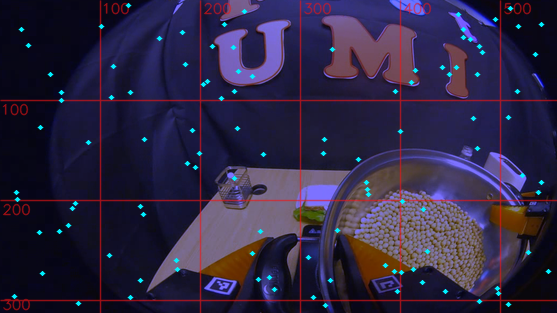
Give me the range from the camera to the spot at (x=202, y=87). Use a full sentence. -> The distance between the lens and the spot at (x=202, y=87) is 0.600 meters.
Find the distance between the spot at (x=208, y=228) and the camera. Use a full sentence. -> The depth of the spot at (x=208, y=228) is 0.358 meters.
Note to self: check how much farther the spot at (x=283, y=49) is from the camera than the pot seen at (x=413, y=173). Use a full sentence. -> The distance from the camera to the spot at (x=283, y=49) minus the distance to the pot seen at (x=413, y=173) comes out to 0.294 meters.
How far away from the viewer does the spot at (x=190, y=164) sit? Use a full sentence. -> The spot at (x=190, y=164) is at a depth of 0.654 meters.
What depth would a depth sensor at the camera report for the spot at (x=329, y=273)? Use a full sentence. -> The distance between the camera and the spot at (x=329, y=273) comes out to 0.074 meters.
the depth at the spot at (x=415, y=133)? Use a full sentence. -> The depth at the spot at (x=415, y=133) is 0.472 meters.
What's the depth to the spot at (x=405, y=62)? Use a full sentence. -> Relative to the camera, the spot at (x=405, y=62) sits at a depth of 0.360 meters.
